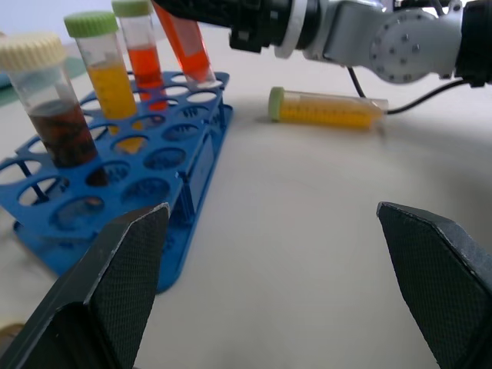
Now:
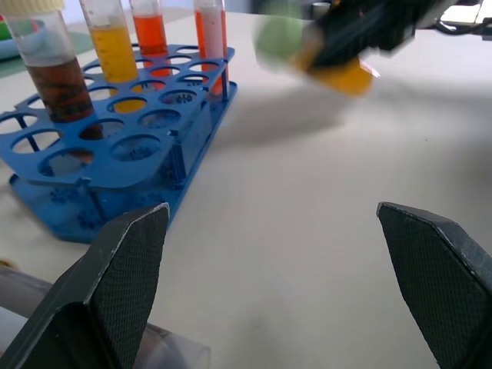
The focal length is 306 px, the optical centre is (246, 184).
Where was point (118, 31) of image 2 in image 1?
[115, 68]
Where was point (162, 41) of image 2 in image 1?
[157, 70]
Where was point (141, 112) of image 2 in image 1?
[146, 152]
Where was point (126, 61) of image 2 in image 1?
[124, 96]
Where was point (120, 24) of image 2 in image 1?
[116, 59]
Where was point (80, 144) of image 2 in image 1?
[88, 191]
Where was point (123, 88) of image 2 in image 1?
[123, 125]
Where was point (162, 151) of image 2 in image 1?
[173, 195]
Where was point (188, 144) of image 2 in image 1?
[195, 181]
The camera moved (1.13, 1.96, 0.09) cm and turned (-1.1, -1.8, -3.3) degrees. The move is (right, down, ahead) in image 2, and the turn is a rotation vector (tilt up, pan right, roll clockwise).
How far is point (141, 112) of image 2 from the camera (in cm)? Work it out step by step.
Match in image 1: (146, 152)
Lens distortion: small
Without the rotation = (146, 152) rotated by (1.1, 1.8, 3.3) degrees = (158, 141)
Parallax in y = 141 - 112 = 29 px
Pixels from centre = 141 - 184 = -43 px
Depth = (focal length * move down - pixels from centre * move ahead) / parallax = (306 * 1.96 - (-43) * 0.09) / 29 = (599.76 - (-3.87)) / 29 = 603.63 / 29 = 20.8 cm
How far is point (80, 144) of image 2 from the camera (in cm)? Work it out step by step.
Match in image 1: (88, 191)
Lens distortion: small
Without the rotation = (88, 191) rotated by (1.1, 1.8, 3.3) degrees = (100, 176)
Parallax in y = 176 - 144 = 32 px
Pixels from centre = 176 - 184 = -8 px
Depth = (focal length * move down - pixels from centre * move ahead) / parallax = (306 * 1.96 - (-8) * 0.09) / 32 = (599.76 - (-0.72)) / 32 = 600.48 / 32 = 18.8 cm
